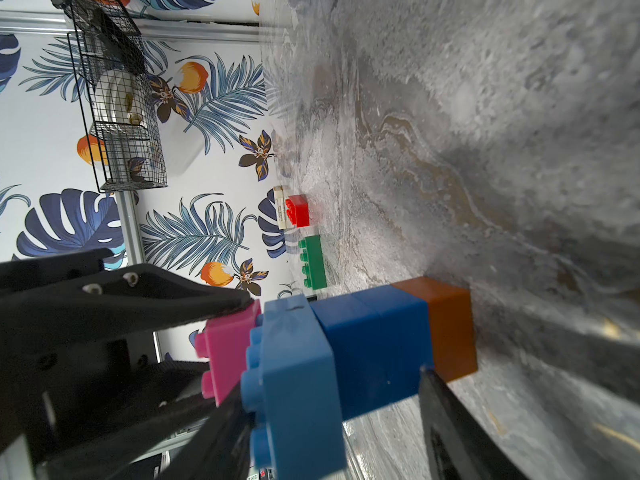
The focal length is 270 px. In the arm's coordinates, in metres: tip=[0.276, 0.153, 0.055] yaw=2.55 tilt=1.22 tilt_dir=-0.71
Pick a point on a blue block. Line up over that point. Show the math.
Blue block: pixel (369, 353)
Spot straight below the gripper: (465, 349)
Gap right in the image ≈ 0.002 m
Gap up in the image ≈ 0.015 m
Image right, in the arm's axes = (cos(yaw), sin(yaw)) = (cos(2.55), sin(2.55)) = (-0.830, 0.558)
Image up, in the arm's axes = (-sin(yaw), cos(yaw)) = (-0.558, -0.830)
Move = gap right · image right + gap up · image up = 0.002 · (-0.830, 0.558) + 0.015 · (-0.558, -0.830) = (-0.010, -0.011) m
Target = tip + move = (0.276, 0.153) + (-0.010, -0.011) = (0.266, 0.142) m
Length of the move = √((-0.010)² + (-0.011)²) = 0.015 m
Lined up before the move (within 0.02 m)? 0.015 < 0.02, so yes
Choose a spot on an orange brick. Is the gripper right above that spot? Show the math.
Orange brick: pixel (452, 328)
Spot straight below the gripper: (465, 349)
Gap right in the image ≈ 0.002 m
Gap up in the image ≈ 0.015 m
Image right, in the arm's axes = (cos(yaw), sin(yaw)) = (cos(2.55), sin(2.55)) = (-0.830, 0.558)
Image up, in the arm's axes = (-sin(yaw), cos(yaw)) = (-0.558, -0.830)
Move = gap right · image right + gap up · image up = 0.002 · (-0.830, 0.558) + 0.015 · (-0.558, -0.830) = (-0.010, -0.011) m
Target = tip + move = (0.276, 0.153) + (-0.010, -0.011) = (0.266, 0.142) m
Length of the move = √((-0.010)² + (-0.011)²) = 0.015 m
Lined up (within 0.02 m)? 0.015 < 0.02, so yes
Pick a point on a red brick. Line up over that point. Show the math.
Red brick: pixel (298, 210)
Spot straight below the gripper: (465, 349)
Gap right in the image ≈ -0.303 m
Gap up in the image ≈ -0.021 m (as if seen from straight overhead; perspective puts the point's pixel above the landing spot)
Image right, in the arm's axes = (cos(yaw), sin(yaw)) = (cos(2.55), sin(2.55)) = (-0.830, 0.558)
Image up, in the arm's axes = (-sin(yaw), cos(yaw)) = (-0.558, -0.830)
Move = gap right · image right + gap up · image up = -0.303 · (-0.830, 0.558) + (-0.021) · (-0.558, -0.830) = (0.263, -0.152) m
Target = tip + move = (0.276, 0.153) + (0.263, -0.152) = (0.539, 0.001) m
Length of the move = √(0.263² + (-0.152)²) = 0.304 m
Lined up before the move (within 0.02 m)? 0.304 ≥ 0.02, so no
